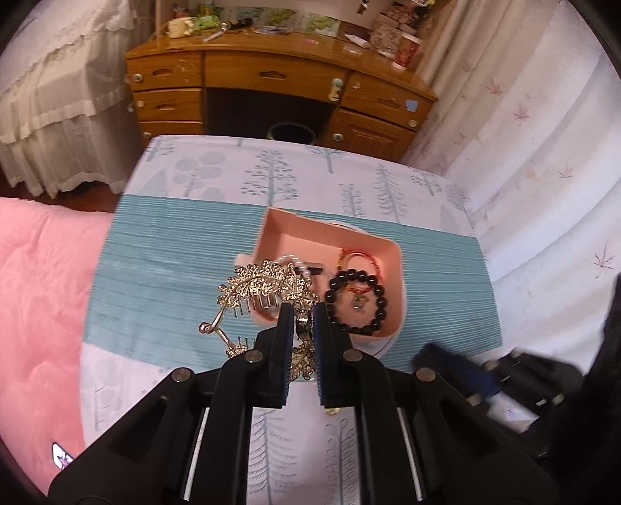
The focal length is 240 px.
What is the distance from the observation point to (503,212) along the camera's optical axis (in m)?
0.443

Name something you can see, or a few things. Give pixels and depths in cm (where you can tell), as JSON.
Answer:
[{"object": "pink quilt", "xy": [39, 310]}, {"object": "wooden dresser", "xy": [279, 78], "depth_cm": 67.0}, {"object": "tree-print sheet", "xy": [271, 174], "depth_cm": 37.2}]

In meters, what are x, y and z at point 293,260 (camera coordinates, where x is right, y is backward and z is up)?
(-0.013, -0.275, -0.019)

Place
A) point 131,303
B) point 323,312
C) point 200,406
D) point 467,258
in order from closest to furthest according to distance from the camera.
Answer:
point 200,406
point 323,312
point 131,303
point 467,258

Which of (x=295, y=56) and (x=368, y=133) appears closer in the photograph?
(x=295, y=56)

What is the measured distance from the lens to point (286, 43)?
2.051 ft

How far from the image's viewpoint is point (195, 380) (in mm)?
65

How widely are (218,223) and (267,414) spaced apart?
247 mm

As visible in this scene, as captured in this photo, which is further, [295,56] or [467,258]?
[295,56]

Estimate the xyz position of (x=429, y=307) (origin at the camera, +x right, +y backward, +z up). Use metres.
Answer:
(0.187, -0.312, -0.095)

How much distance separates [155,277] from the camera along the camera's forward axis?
25.4cm

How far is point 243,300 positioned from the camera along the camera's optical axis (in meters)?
0.128

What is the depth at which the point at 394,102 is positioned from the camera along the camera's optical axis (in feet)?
2.365

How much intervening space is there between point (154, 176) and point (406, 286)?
0.431 metres

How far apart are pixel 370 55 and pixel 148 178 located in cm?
99.5

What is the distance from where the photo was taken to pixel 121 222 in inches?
10.83

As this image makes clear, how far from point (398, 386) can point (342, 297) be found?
8.96 inches

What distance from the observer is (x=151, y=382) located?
0.635 ft
